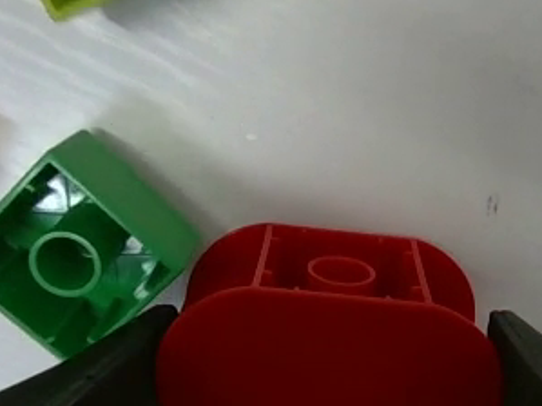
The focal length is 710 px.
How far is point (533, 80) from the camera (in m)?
0.143
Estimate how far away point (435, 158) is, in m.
0.148
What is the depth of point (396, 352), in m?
0.122
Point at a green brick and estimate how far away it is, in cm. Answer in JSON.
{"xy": [80, 247], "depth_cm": 13.6}
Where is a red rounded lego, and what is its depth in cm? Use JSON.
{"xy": [327, 352], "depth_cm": 12.2}
